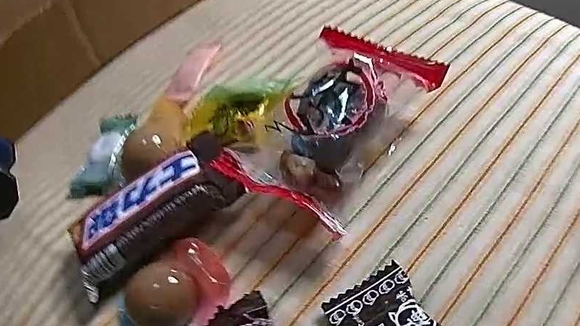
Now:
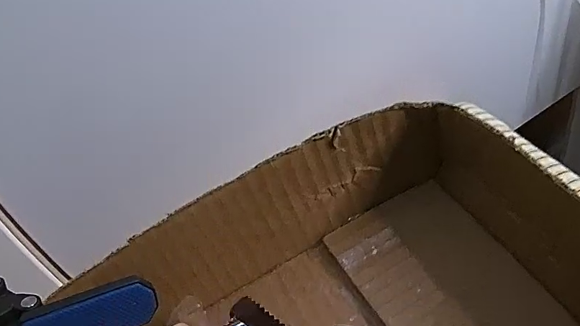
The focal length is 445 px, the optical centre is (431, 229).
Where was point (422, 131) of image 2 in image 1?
out of view
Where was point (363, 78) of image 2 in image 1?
out of view
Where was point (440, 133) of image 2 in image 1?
out of view
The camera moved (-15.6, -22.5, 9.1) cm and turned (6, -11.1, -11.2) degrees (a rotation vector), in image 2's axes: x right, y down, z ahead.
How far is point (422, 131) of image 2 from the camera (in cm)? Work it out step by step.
Match in image 1: out of view, so can't triangulate
Depth ≈ 24.3 cm
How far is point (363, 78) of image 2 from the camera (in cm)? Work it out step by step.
Match in image 1: out of view, so can't triangulate
Depth ≈ 31.0 cm
